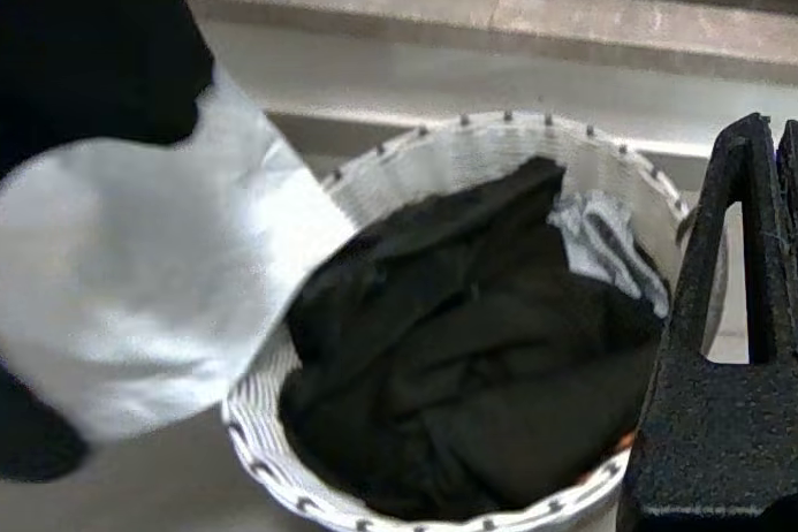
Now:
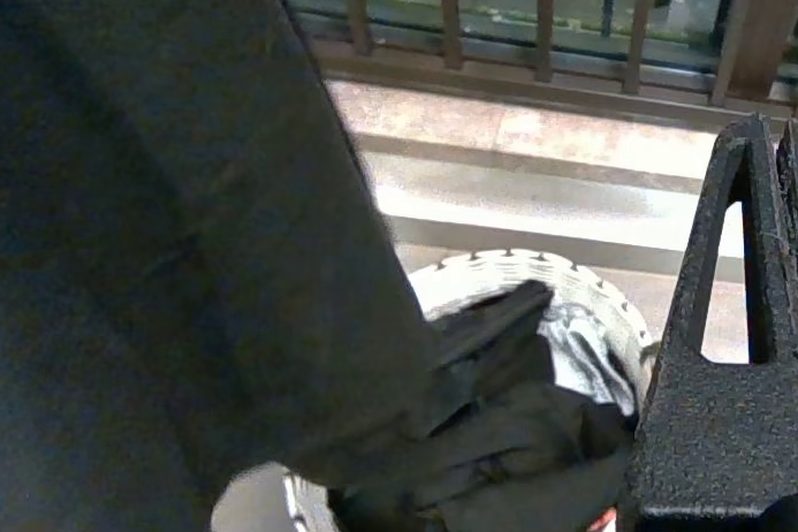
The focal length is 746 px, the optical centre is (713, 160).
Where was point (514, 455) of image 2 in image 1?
[517, 351]
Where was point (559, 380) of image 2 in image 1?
[574, 267]
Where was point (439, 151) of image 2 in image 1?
[425, 32]
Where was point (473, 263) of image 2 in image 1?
[464, 129]
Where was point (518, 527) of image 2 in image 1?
[526, 438]
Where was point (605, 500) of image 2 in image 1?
[638, 401]
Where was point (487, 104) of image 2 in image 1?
out of view
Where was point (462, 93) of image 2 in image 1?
out of view
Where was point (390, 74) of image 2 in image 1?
out of view
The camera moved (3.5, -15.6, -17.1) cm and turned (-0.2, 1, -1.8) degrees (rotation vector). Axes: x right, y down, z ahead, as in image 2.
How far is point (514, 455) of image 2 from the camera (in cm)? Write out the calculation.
In image 1: (517, 351)
Lens distortion: small
Without the rotation = (517, 351) rotated by (0.2, -1, 1.8) degrees = (497, 343)
Parallax in y = 343 - 455 = -112 px
Pixels from centre = 343 - 160 = 183 px
Depth = (focal length · move down - pixels from centre · move ahead) / parallax = (746 · (-15.6) - 183 · (-17.1)) / (-112) = (-11637.6 - (-3129.3)) / (-112) = -8508.3 / (-112) = 76.0 cm
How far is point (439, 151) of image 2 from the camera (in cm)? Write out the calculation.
In image 1: (425, 32)
Lens distortion: small
Without the rotation = (425, 32) rotated by (0.2, -1, 1.8) degrees = (414, 19)
Parallax in y = 19 - 151 = -132 px
Pixels from centre = 19 - 160 = -141 px
Depth = (focal length · move down - pixels from centre · move ahead) / parallax = (746 · (-15.6) - (-141) · (-17.1)) / (-132) = (-11637.6 - 2411.1) / (-132) = -14048.7 / (-132) = 106.4 cm
